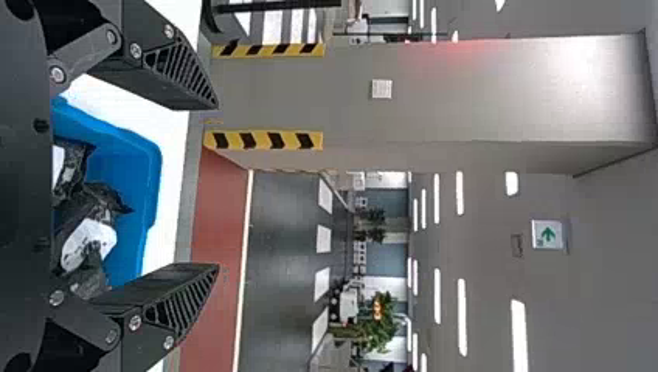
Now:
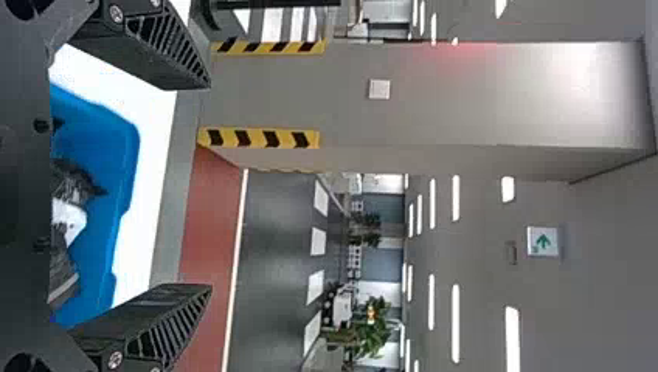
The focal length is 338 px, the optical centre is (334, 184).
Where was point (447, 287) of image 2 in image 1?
[453, 281]
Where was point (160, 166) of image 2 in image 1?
[177, 179]
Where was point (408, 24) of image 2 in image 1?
[408, 17]
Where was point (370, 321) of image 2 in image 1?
[376, 316]
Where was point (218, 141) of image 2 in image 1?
[223, 144]
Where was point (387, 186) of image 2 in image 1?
[390, 181]
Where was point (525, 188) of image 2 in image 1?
[529, 181]
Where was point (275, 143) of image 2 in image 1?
[280, 144]
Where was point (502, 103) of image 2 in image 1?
[503, 99]
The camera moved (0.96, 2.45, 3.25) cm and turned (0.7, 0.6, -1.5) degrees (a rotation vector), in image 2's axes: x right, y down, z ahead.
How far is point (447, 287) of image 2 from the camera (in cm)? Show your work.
In image 1: (453, 281)
Lens distortion: small
Corrected for the turn = (453, 281) rotated by (-0.7, -0.6, 1.5) degrees = (447, 288)
Disparity in y = 288 - 287 = 1 px, too small to triangulate
Estimated depth: about 668.2 cm
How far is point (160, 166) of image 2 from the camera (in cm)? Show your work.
In image 1: (177, 179)
Lens distortion: small
Corrected for the turn = (177, 179) rotated by (-0.7, -0.6, 1.5) degrees = (173, 179)
Disparity in x = 173 - 160 = 13 px
Pixels from centre = 173 - 334 = -161 px
Depth = (focal length * move right - pixels from centre * move ahead) / disparity = (338 * 0.96 - (-161) * 3.25) / 13 = (324.48 - (-523.25)) / 13 = 847.73 / 13 = 65.2 cm
